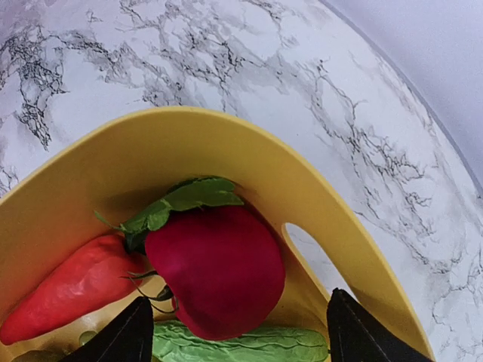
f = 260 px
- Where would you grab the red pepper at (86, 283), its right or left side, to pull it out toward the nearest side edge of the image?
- left
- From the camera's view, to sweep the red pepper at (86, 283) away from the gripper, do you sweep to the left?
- yes
